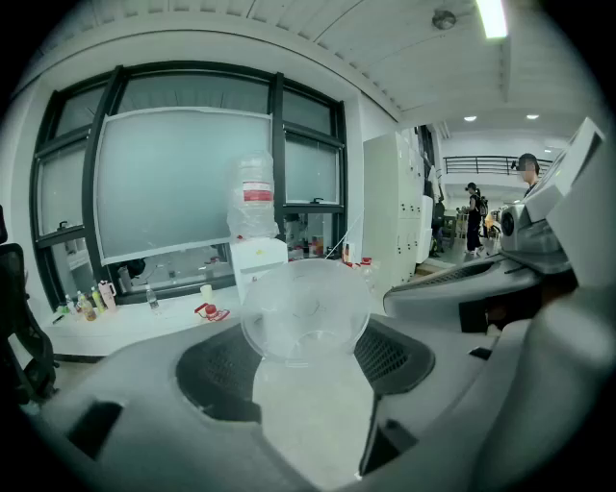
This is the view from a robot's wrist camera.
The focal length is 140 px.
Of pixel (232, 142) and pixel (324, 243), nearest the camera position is pixel (232, 142).
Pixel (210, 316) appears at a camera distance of 2 ft.
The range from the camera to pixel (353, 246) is 5 ft.
